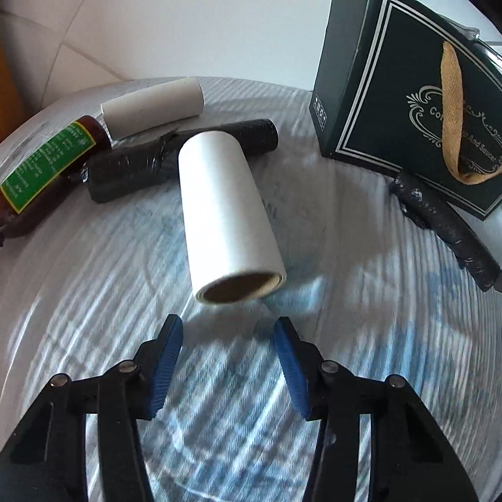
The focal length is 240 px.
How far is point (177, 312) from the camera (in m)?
0.135
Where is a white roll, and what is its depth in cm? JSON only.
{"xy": [234, 256], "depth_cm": 9.5}
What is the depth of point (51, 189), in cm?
16.4
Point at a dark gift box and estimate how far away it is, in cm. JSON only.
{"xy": [377, 109], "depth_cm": 13.0}
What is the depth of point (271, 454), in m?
0.098
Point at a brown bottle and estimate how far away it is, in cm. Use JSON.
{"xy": [36, 187], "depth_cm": 14.1}
